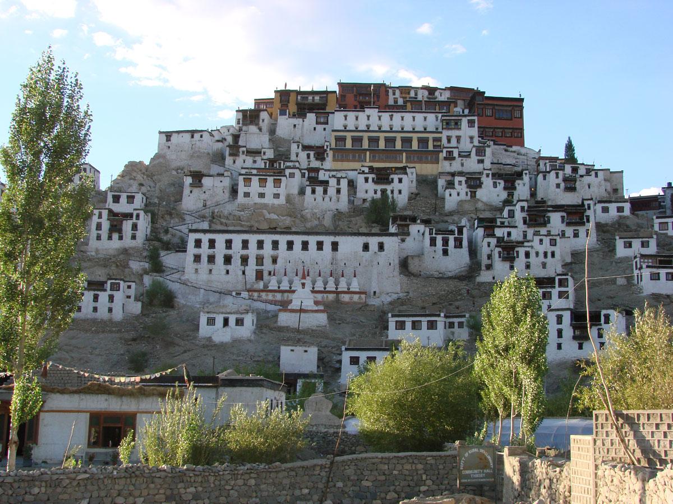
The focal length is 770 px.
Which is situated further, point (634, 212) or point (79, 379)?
point (634, 212)

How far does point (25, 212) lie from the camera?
75.7 ft

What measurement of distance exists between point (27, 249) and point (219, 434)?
800 centimetres

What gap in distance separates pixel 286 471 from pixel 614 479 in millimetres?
9339

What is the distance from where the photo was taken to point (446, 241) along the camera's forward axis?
6912cm

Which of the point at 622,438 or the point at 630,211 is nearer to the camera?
the point at 622,438

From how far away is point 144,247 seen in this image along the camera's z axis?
6994cm

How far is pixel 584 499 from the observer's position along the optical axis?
55.0ft

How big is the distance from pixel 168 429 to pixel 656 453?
12.7 metres

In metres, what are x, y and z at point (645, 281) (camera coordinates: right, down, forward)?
(23.69, 2.30, 59.31)

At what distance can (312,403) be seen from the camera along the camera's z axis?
31859mm

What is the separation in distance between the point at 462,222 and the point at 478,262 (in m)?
5.95

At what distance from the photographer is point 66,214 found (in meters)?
23.7

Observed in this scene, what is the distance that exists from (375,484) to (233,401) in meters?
6.91

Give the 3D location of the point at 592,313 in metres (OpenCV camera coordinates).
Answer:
(17.45, 4.22, 52.78)

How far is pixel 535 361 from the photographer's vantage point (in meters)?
25.3

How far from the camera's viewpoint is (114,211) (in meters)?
72.4

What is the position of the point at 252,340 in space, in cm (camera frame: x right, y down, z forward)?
(-604, 632, 5541)

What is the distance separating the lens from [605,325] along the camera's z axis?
52188 mm

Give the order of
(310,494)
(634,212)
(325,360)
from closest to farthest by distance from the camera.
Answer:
1. (310,494)
2. (325,360)
3. (634,212)

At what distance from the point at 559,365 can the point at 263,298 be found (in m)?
24.7

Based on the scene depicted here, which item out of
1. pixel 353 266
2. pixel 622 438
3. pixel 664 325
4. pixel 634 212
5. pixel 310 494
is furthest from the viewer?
pixel 634 212

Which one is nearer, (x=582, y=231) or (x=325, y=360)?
(x=325, y=360)
